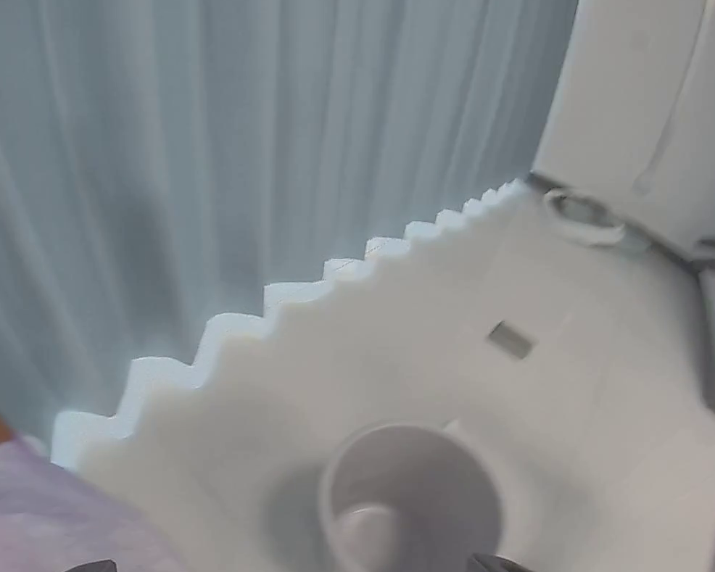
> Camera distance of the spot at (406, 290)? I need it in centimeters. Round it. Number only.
113
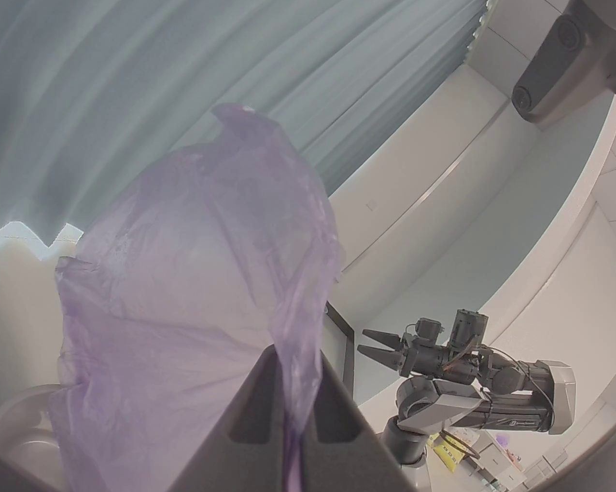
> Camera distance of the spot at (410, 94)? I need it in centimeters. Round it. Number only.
153
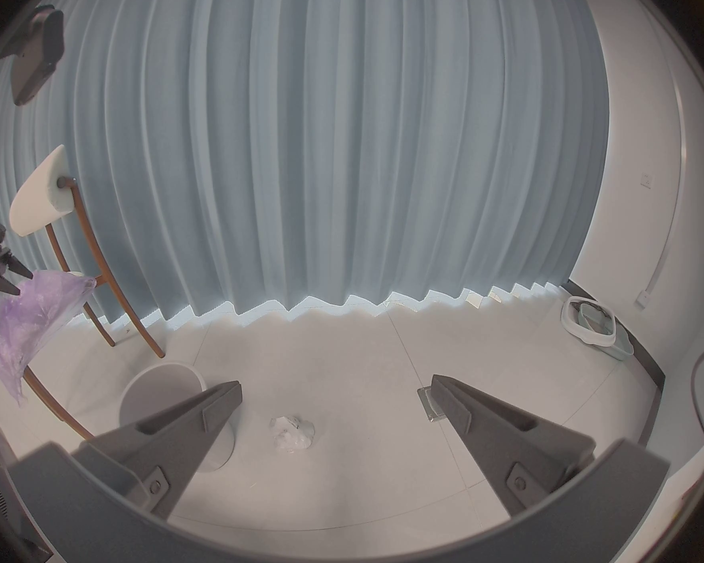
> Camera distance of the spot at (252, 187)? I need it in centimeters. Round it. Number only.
64
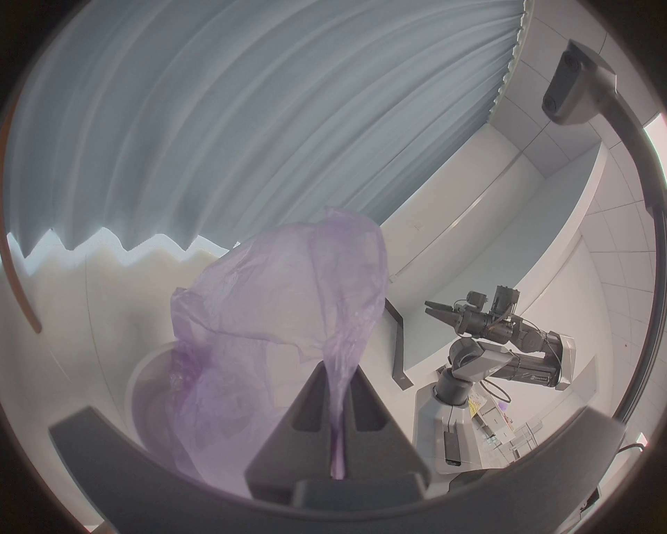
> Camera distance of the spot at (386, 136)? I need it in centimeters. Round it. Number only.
83
